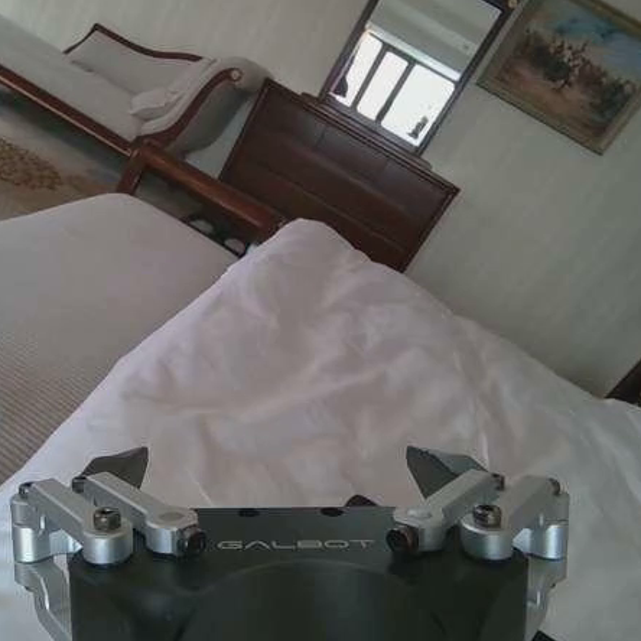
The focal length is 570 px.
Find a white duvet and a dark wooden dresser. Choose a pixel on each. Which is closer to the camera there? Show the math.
White duvet: at (285, 391), depth: about 68.8 cm
Dark wooden dresser: at (301, 158), depth: about 298.6 cm
Compare the depths: 68.8 < 298.6
Answer: white duvet
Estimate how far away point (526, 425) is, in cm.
105.5
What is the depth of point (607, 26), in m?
2.88
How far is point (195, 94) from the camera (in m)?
2.74
